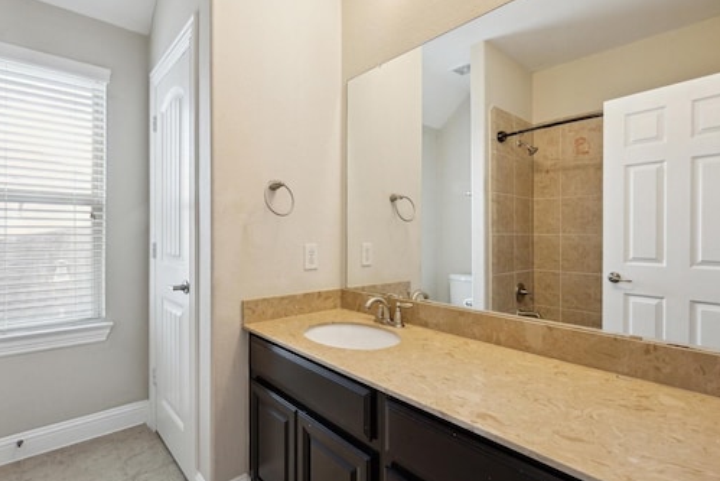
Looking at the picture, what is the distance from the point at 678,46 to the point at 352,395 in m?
1.30

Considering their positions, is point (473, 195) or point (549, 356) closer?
point (549, 356)

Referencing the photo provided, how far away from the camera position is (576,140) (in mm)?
1222

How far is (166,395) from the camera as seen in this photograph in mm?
2045

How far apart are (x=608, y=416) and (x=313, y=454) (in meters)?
0.86

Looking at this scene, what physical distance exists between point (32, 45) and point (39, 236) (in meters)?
1.05

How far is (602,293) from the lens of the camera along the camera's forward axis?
1.18 m

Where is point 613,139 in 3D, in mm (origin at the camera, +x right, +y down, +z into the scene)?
(752, -304, 1153)

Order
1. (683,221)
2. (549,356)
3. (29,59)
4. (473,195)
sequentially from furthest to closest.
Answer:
(29,59) → (473,195) → (549,356) → (683,221)

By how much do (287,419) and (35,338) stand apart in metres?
1.62

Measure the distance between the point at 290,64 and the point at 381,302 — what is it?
3.93ft

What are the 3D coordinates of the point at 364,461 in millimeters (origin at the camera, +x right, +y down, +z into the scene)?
(6, 624, 1052)

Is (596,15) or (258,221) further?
(258,221)

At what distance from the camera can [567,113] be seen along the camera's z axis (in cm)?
123

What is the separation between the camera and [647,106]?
3.58 ft

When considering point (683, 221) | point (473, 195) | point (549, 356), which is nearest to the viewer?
point (683, 221)

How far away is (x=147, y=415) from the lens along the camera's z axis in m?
2.29

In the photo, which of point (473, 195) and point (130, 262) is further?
point (130, 262)

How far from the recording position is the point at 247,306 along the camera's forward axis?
158cm

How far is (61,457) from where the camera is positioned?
191 centimetres

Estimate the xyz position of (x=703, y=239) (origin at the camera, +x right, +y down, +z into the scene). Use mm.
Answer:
(878, -6, 1018)

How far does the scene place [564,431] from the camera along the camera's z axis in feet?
2.54

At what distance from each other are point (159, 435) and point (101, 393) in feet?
1.44
